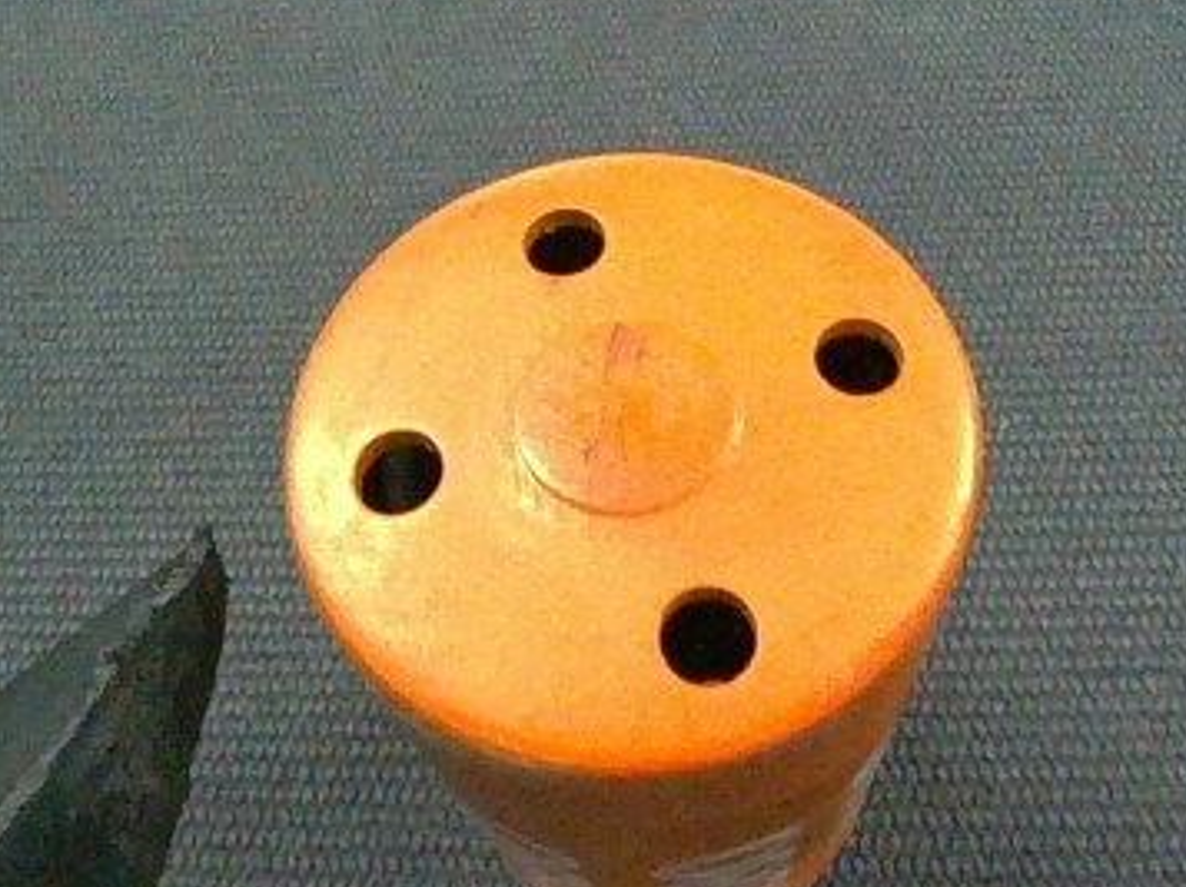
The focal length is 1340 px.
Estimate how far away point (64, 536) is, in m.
0.176
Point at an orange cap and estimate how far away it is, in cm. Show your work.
Location: (632, 473)
Edge pixels: (406, 712), (939, 310)
Apparent size = √((939 − 406)² + (712 − 310)²) = 668 px
Physical size ≈ 4.1 cm
Depth = focal length × physical size ÷ apparent size = 1340 × 4.1 ÷ 668 = 8.2 cm
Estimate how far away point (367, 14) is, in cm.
23.0
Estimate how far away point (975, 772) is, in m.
0.151
